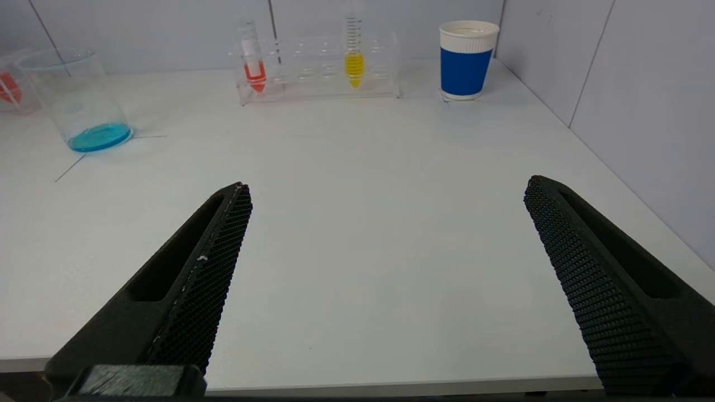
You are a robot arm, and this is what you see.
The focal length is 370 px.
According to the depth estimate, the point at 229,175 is 15 inches from the camera.
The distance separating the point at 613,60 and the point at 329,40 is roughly 18 inches.
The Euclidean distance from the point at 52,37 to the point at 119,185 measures 18 inches.
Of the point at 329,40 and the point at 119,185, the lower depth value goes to the point at 119,185.
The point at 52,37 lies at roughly 25 inches from the camera.
